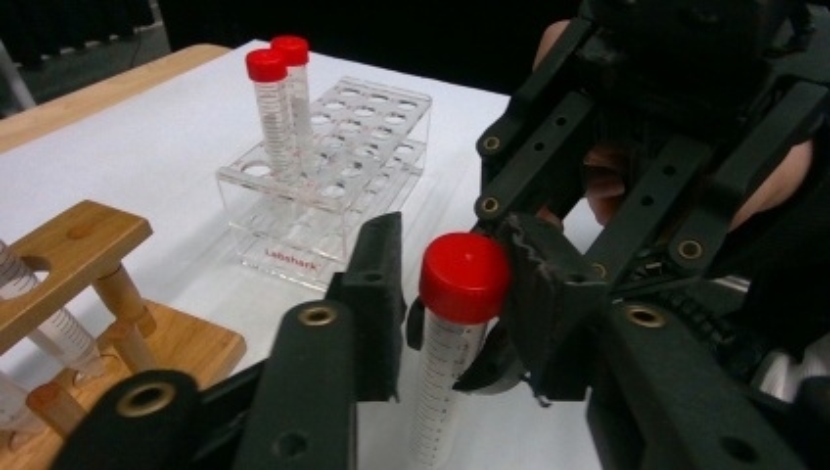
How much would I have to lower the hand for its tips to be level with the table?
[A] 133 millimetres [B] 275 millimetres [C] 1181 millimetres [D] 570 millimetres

[A] 133 millimetres

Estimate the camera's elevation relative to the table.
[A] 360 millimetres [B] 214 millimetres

[B] 214 millimetres

